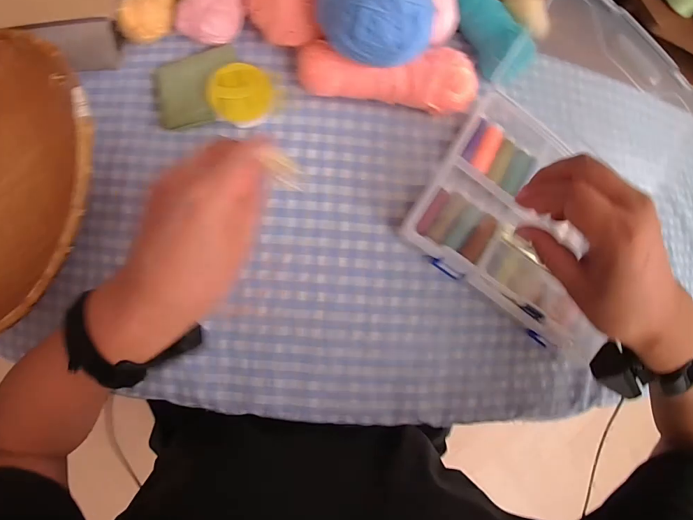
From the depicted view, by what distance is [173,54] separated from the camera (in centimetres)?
36.2

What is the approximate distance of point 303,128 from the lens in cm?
37.5

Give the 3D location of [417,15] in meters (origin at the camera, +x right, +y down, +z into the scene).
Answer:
(0.055, -0.174, 0.272)

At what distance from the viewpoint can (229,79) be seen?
35.3cm

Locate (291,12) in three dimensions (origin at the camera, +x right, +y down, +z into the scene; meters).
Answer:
(-0.043, -0.208, 0.317)

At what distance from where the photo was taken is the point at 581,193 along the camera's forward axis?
21.3 cm

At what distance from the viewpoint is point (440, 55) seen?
13.30 inches

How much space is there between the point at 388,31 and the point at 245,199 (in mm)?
156

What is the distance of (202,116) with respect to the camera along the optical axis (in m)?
0.35

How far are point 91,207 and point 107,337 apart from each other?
16.9cm

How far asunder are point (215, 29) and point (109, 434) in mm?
416

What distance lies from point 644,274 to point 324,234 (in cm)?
25.9

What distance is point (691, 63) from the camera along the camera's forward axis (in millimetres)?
397

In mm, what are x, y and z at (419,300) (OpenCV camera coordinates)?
(66, 37, 382)

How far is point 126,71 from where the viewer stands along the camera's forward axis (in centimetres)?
35.2

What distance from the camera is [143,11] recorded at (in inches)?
12.32
